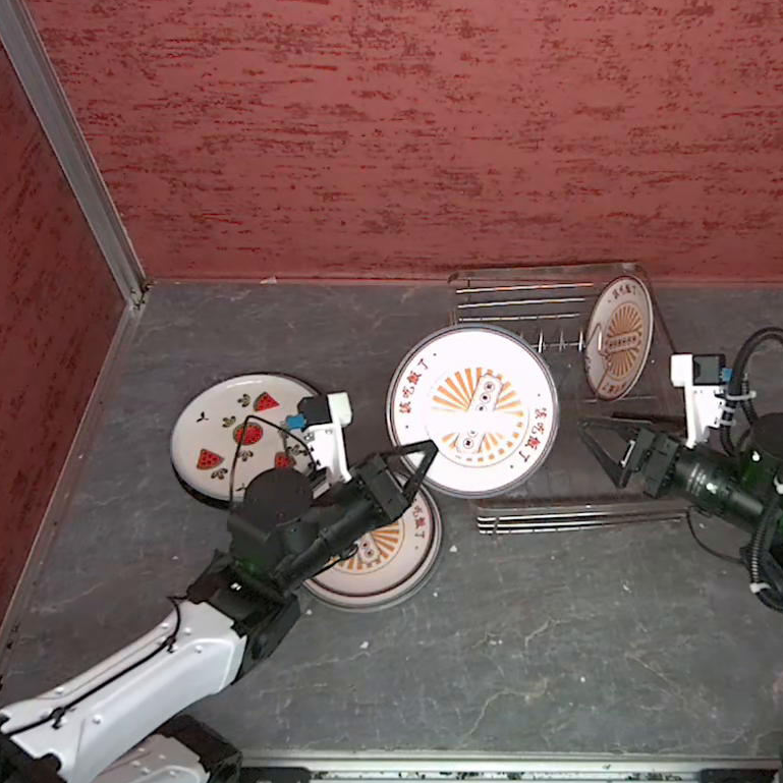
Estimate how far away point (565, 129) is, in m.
1.04
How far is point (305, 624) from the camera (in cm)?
88.0
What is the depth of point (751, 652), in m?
0.87
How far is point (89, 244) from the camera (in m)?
1.16
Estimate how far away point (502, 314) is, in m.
1.21
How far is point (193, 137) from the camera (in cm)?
106.2
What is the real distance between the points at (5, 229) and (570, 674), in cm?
88.0
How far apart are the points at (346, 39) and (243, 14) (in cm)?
12.9
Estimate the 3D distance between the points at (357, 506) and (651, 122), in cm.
68.6
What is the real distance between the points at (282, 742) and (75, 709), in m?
0.38
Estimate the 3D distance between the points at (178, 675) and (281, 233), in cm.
79.5
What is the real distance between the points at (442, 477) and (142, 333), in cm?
66.0
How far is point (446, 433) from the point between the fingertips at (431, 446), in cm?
2.1
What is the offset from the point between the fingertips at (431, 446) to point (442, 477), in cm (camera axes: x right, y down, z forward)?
1.2, 3.1, -1.1
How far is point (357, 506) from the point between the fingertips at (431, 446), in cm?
11.4
